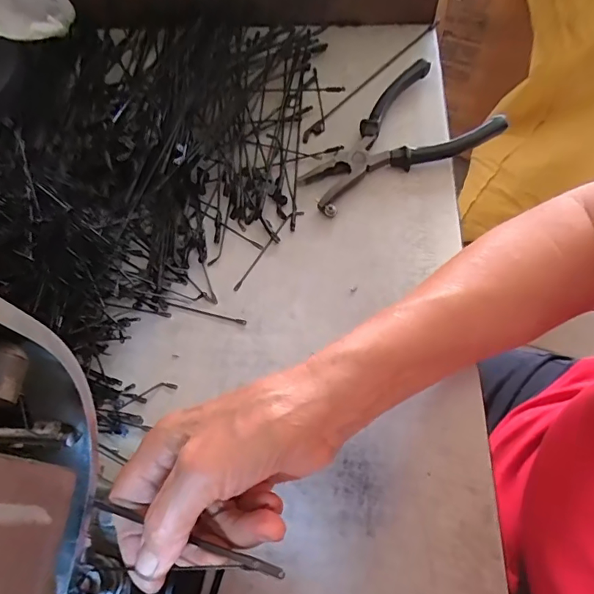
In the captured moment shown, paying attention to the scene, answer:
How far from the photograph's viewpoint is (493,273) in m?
0.255

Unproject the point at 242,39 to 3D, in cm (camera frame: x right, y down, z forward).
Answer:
(-5.4, -25.4, 45.0)

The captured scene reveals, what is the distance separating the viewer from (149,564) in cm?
20.3

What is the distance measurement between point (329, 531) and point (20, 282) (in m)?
0.247

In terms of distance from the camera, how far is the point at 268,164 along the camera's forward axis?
0.393 metres

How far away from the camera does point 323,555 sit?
265mm

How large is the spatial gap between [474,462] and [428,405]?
43 mm

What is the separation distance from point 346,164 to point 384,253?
0.279 ft

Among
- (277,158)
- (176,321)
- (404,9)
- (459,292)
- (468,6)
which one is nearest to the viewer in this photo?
(459,292)

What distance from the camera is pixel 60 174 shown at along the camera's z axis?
382 mm

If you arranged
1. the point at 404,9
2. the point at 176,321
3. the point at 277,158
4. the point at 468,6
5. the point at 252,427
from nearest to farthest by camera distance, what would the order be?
the point at 252,427
the point at 176,321
the point at 277,158
the point at 404,9
the point at 468,6

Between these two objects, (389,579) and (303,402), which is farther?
(389,579)

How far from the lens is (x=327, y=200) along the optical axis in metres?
0.368

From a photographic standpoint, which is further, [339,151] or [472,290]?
[339,151]

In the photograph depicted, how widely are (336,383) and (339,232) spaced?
17.5 centimetres

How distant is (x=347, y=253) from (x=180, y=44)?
0.787 feet

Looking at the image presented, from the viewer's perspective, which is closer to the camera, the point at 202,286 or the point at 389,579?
the point at 389,579

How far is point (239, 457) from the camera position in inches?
7.69

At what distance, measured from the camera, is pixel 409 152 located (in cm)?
37.9

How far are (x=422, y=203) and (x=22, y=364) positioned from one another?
0.310 metres

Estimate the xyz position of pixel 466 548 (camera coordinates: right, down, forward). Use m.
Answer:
(0.098, 0.146, 0.265)

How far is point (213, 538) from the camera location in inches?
8.54

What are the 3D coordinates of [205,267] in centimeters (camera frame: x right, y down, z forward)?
(-7.1, -2.3, 35.6)
